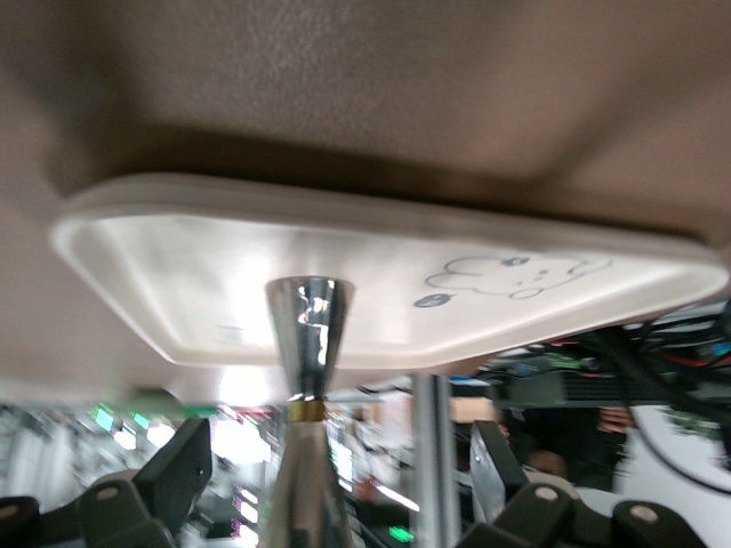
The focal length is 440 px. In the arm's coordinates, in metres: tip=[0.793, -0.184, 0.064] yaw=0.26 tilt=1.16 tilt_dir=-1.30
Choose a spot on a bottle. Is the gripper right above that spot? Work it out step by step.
Bottle: pixel (306, 378)
Spot straight below the gripper: (338, 276)
Offset right in the picture ≈ -0.017 m
Offset up in the picture ≈ -0.026 m
Picture right, in the arm's axes = (cos(yaw), sin(yaw)) = (cos(0.26), sin(0.26)) = (0.966, 0.257)
Picture up, in the arm's axes = (-sin(yaw), cos(yaw)) = (-0.257, 0.966)
Move = offset right × picture right + offset up × picture up = -0.017 × (0.966, 0.257) + (-0.026) × (-0.257, 0.966) = (-0.010, -0.029) m
Goal = tip + move = (0.793, -0.184) + (-0.010, -0.029) = (0.783, -0.213) m
Distance to move = √((-0.010)² + (-0.029)²) = 0.031 m
Lined up (within 0.02 m)? 0.031 ≥ 0.02, so no
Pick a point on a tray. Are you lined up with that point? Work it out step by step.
Tray: pixel (548, 331)
Spot straight below the gripper: (338, 276)
Offset right in the picture ≈ 0.112 m
Offset up in the picture ≈ -0.071 m
Picture right, in the arm's axes = (cos(yaw), sin(yaw)) = (cos(0.26), sin(0.26)) = (0.966, 0.257)
Picture up, in the arm's axes = (-sin(yaw), cos(yaw)) = (-0.257, 0.966)
Move = offset right × picture right + offset up × picture up = 0.112 × (0.966, 0.257) + (-0.071) × (-0.257, 0.966) = (0.126, -0.040) m
Goal = tip + move = (0.793, -0.184) + (0.126, -0.040) = (0.919, -0.224) m
Distance to move = √(0.126² + (-0.040)²) = 0.132 m
Lined up (within 0.02 m)? 0.132 ≥ 0.02, so no
